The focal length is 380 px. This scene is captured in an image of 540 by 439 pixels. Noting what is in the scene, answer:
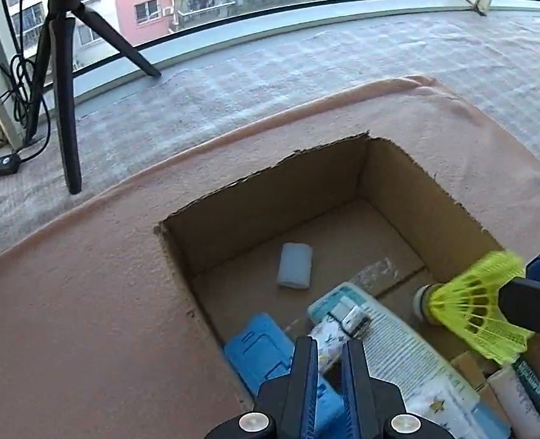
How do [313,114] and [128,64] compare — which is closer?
[313,114]

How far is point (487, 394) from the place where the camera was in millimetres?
180

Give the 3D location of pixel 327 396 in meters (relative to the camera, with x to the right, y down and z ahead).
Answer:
(0.028, 0.091, 0.176)

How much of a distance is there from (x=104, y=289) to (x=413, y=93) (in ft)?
1.252

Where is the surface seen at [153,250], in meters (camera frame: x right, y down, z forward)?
(-0.089, 0.022, 0.277)

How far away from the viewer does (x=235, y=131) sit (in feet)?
1.156

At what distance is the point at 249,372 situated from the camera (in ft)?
0.662

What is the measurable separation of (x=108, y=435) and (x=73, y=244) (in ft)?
0.507

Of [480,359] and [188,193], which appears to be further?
[188,193]

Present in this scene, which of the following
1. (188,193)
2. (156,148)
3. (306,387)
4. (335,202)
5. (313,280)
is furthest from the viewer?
(156,148)

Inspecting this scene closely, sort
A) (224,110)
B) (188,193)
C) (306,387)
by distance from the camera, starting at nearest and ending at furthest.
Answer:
1. (306,387)
2. (188,193)
3. (224,110)

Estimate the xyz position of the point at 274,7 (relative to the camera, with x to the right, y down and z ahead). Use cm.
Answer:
(-0.5, -32.5, 51.2)

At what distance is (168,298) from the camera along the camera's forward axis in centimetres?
25.2

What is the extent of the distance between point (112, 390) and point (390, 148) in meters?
0.250

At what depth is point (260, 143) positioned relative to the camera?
34.5 cm

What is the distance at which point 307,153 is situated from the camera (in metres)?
0.243

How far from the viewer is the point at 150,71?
16.49 inches

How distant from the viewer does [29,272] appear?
266 mm

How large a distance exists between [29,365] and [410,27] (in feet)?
2.227

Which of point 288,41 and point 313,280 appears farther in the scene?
point 288,41

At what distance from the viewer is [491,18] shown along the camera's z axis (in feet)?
2.141

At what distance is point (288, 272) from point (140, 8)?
0.404 metres

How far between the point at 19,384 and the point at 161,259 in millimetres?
149
